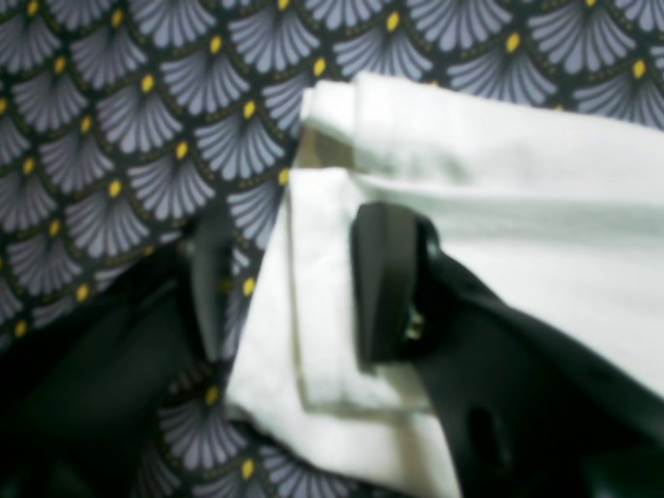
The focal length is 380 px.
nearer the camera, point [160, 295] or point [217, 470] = point [160, 295]
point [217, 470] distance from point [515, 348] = 10.7 cm
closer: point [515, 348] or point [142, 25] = point [515, 348]
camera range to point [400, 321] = 9.3 cm
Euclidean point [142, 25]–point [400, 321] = 13.9 cm
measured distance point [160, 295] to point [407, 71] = 10.7 cm
